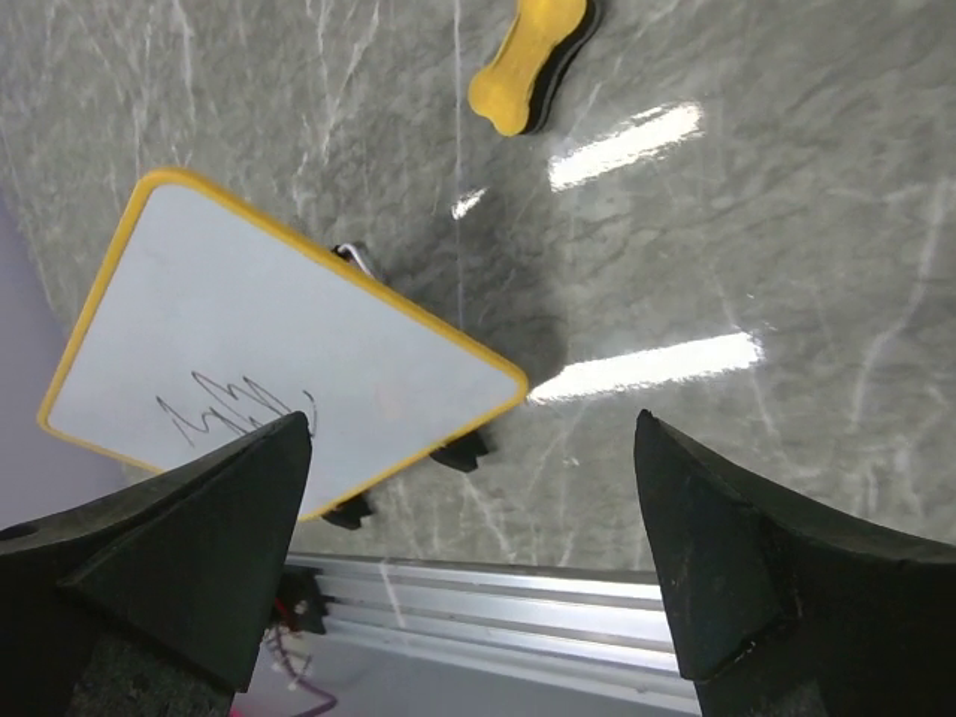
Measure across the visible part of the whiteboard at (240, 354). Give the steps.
True size ~ 20.8 cm
Edges: (91, 290), (442, 441)
Size in pixels = sqrt((442 - 91)**2 + (441 - 290)**2) = 382 px
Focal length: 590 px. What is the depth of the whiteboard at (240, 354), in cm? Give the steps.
Distance = focal length * true size / size in pixels = 590 * 20.8 / 382 = 32.1 cm
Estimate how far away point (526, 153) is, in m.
0.31
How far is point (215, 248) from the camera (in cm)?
25.9
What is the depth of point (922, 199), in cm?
22.5
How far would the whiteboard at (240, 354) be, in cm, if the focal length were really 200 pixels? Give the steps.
Distance = focal length * true size / size in pixels = 200 * 20.8 / 382 = 10.9 cm
